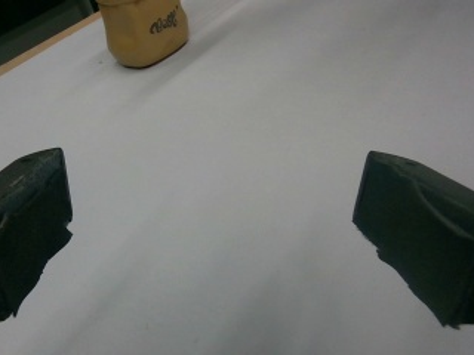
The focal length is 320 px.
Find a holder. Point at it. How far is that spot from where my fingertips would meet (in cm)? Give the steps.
Where the fingertips would meet: at (218, 183), depth ~ 11.2 cm
Holder: at (144, 33), depth ~ 29.2 cm
Ahead = object depth - fingertip depth = 29.2 - 11.2 = 18.0 cm
Right of the fingertips ~ -5.1 cm
Down from the fingertips ~ -13.3 cm
Straight-line distance = sqrt(ahead**2 + right**2 + down**2) = sqrt(18.0**2 + (-5.1)**2 + (-13.3)**2) = 23.0 cm
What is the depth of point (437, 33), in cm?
25.1
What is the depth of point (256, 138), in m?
0.210
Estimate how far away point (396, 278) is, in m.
0.132
